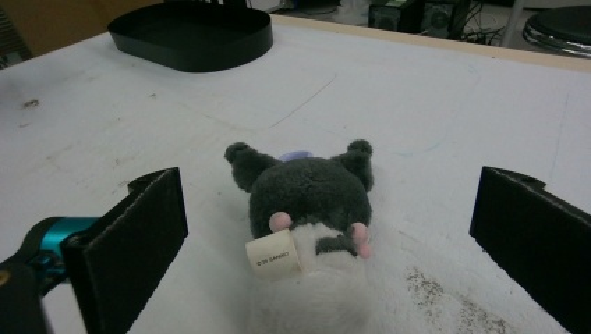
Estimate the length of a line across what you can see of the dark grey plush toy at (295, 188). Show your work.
Physical size ≈ 7.4 cm
Edge pixels: (244, 190), (370, 187)
Size in the image = √((370 - 244)² + (190 - 187)²) = 126 px
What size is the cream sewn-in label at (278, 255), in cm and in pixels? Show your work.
Physical size ≈ 1.7 cm
Edge pixels: (252, 264), (295, 250)
Size in the image = √((295 - 252)² + (264 - 250)²) = 45 px
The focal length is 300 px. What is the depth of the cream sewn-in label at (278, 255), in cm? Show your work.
Distance = focal length × physical size / size in the image = 300 × 1.7 / 45 = 11.3 cm
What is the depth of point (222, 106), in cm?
30.6
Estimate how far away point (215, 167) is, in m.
0.24
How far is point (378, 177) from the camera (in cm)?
21.1
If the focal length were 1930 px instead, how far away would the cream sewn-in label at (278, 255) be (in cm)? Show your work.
Distance = focal length × physical size / size in the image = 1930 × 1.7 / 45 = 72.9 cm
